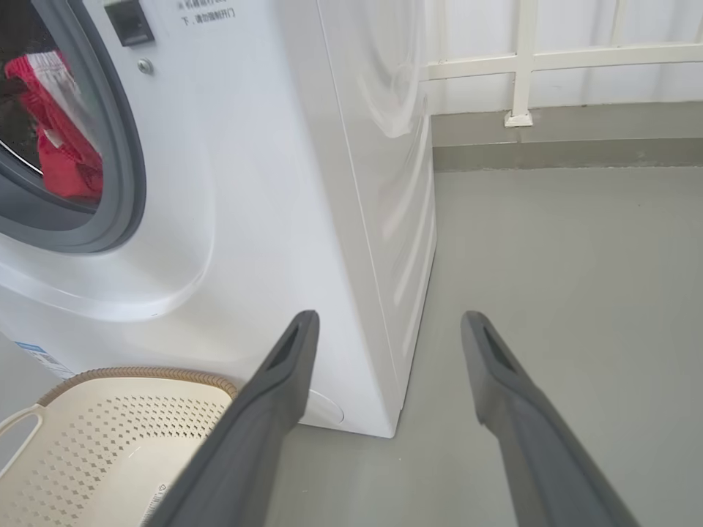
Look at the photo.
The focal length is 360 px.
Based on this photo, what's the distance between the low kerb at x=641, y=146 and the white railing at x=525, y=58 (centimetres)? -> 32.9 cm.
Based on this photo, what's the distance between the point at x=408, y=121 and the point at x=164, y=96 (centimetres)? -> 25.1 cm.
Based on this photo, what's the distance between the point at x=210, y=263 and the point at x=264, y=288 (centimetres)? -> 4.6 cm.
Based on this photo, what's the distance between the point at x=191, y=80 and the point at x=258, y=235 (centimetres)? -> 9.9 cm.
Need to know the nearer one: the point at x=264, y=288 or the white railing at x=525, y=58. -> The point at x=264, y=288.
